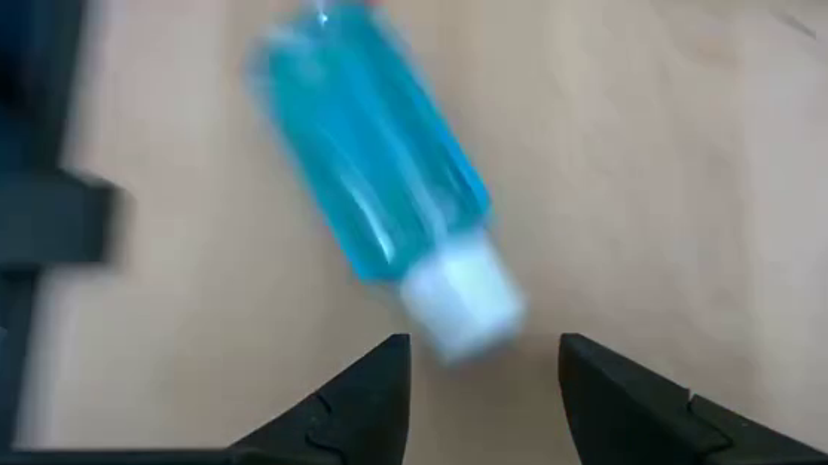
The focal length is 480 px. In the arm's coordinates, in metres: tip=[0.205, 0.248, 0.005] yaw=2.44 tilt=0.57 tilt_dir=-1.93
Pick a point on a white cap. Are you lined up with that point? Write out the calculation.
White cap: at (466, 297)
Going straight down, the gripper lands at: (489, 352)
Offset right in the image ≈ -0.003 m
Offset up in the image ≈ 0.011 m
Image right, in the arm's axes = (cos(yaw), sin(yaw)) = (cos(2.44), sin(2.44)) = (-0.764, 0.645)
Image up, in the arm's axes = (-sin(yaw), cos(yaw)) = (-0.645, -0.764)
Move = offset right · image right + offset up · image up = -0.003 · (-0.764, 0.645) + 0.011 · (-0.645, -0.764) = (-0.005, -0.010) m
Target = tip + move = (0.205, 0.248) + (-0.005, -0.010) = (0.200, 0.238) m
Length of the move = √((-0.005)² + (-0.010)²) = 0.011 m
Lined up (within 0.02 m)? 0.011 < 0.02, so yes
